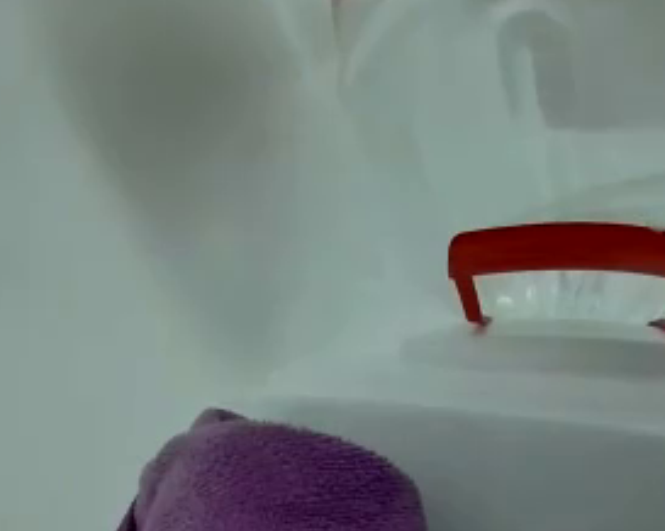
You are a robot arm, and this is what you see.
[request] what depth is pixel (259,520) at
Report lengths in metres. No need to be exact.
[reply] Pixel (259,520) appears at a camera distance of 0.07 metres.
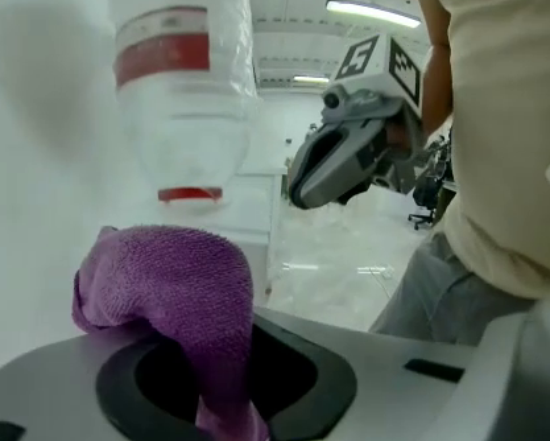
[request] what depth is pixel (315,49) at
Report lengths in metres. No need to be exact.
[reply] Pixel (315,49) appears at a camera distance of 3.53 metres.
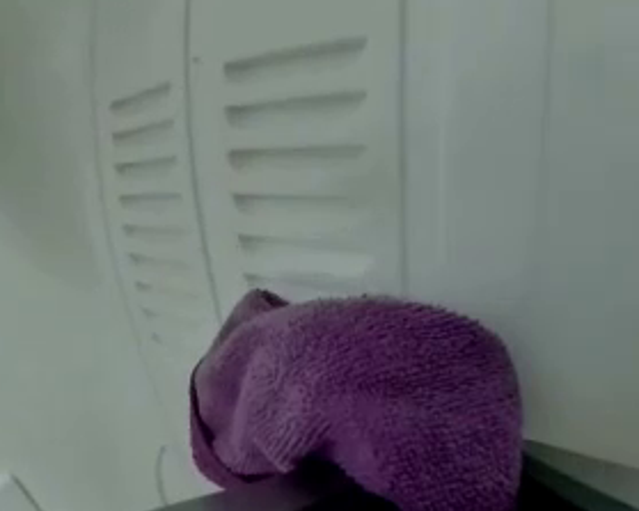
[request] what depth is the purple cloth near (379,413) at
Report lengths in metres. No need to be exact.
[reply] The purple cloth near (379,413) appears at a camera distance of 0.08 metres.
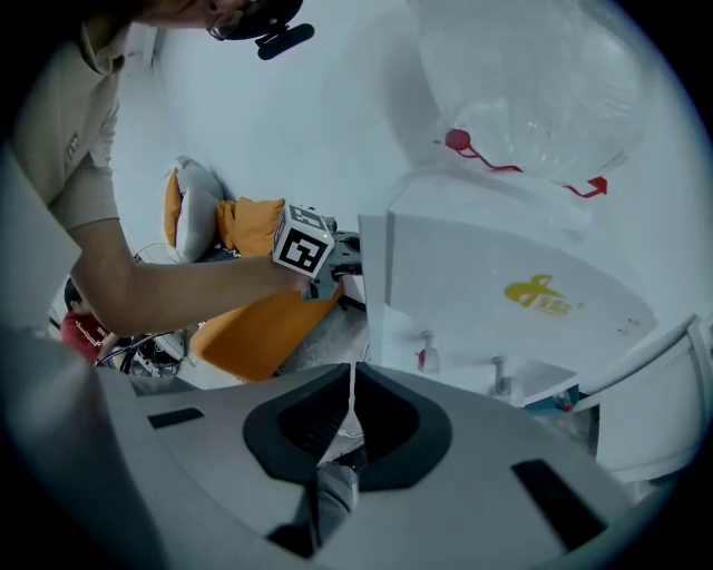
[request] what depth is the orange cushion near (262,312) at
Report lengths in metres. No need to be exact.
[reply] The orange cushion near (262,312) appears at a camera distance of 0.53 metres.
